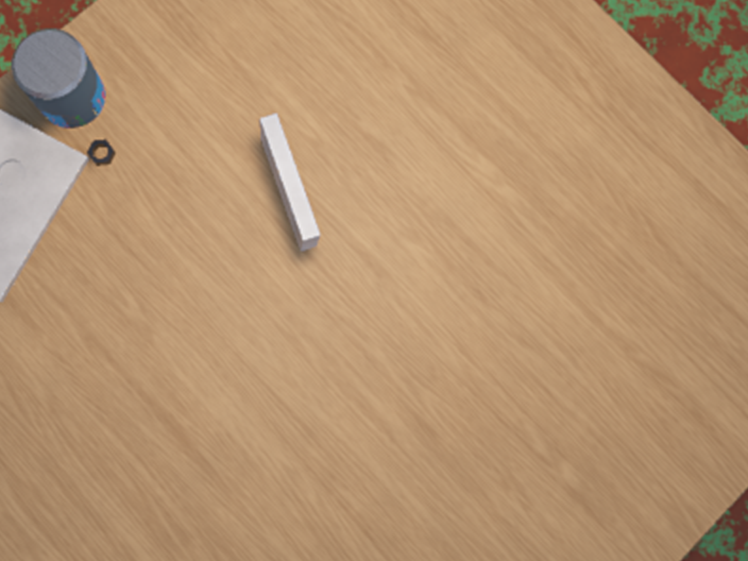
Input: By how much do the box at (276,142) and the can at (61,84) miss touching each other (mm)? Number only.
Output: 178
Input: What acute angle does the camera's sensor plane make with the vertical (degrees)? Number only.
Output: 81
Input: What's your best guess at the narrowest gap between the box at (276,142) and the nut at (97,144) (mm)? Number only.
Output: 161
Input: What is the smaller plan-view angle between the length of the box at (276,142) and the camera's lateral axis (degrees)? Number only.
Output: 70
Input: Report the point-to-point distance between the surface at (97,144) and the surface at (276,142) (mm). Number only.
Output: 205
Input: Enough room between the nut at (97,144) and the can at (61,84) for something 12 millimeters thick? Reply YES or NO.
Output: YES.
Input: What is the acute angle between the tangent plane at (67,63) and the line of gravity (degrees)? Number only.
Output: 90
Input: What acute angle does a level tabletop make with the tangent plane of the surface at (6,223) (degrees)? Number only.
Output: 0
